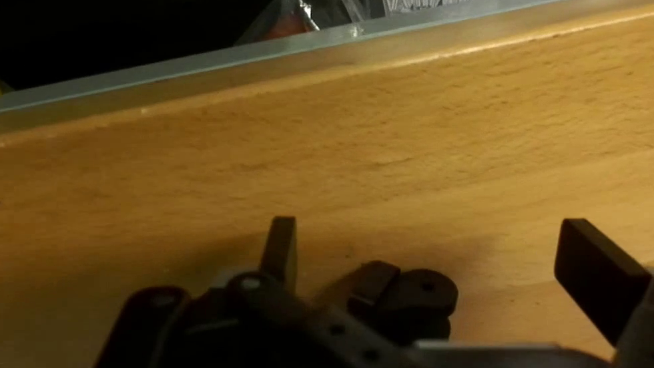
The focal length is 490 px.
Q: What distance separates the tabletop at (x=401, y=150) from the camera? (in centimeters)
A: 18 cm
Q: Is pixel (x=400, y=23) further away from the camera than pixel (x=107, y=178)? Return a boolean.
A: true
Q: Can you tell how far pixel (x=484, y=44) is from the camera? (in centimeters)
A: 17 cm
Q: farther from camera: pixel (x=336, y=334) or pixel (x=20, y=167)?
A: pixel (x=20, y=167)
